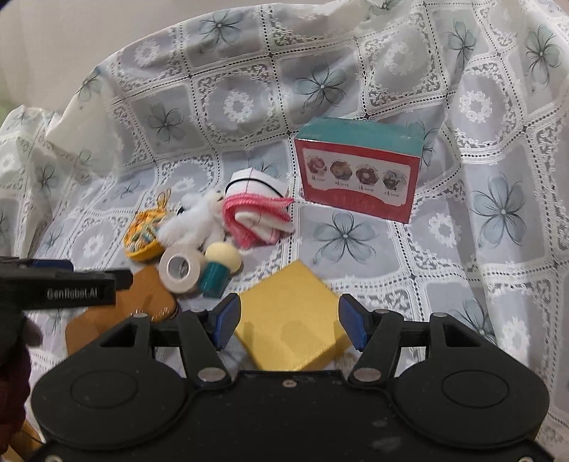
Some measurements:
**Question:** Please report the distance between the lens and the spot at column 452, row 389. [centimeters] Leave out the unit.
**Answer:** 4.5

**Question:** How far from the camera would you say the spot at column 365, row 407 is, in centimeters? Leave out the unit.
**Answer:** 4.6

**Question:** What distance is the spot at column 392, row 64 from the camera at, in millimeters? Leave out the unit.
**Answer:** 263

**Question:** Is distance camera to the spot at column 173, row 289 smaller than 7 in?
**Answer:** no

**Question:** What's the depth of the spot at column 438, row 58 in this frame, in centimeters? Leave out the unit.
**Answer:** 25.2

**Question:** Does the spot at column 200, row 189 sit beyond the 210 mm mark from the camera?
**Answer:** yes

